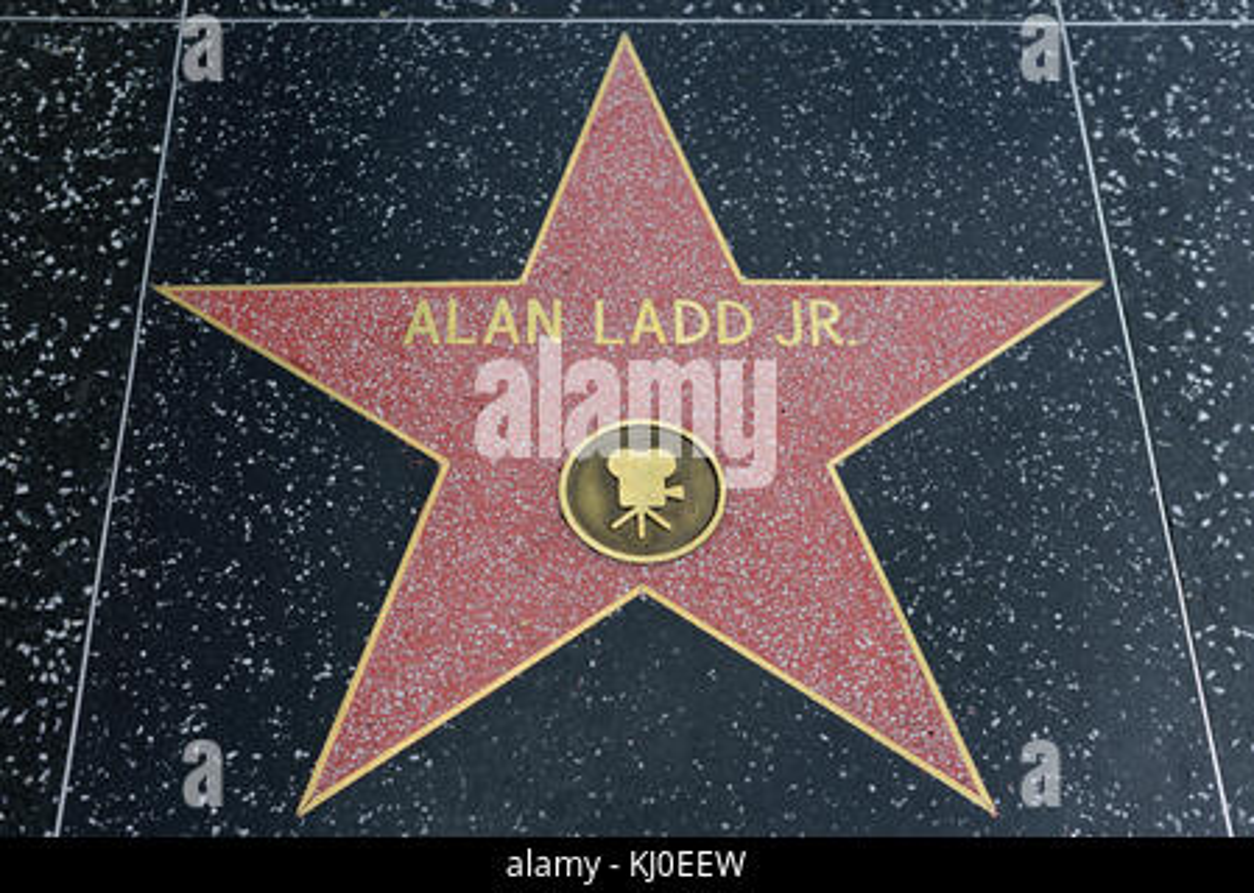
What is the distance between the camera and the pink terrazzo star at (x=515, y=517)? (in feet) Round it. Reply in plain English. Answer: 5 feet, roughly.
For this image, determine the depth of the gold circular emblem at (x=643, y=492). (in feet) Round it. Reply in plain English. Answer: Close to 5 feet.
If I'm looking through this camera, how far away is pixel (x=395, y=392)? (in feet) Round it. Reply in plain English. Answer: Its depth is about 5 feet.
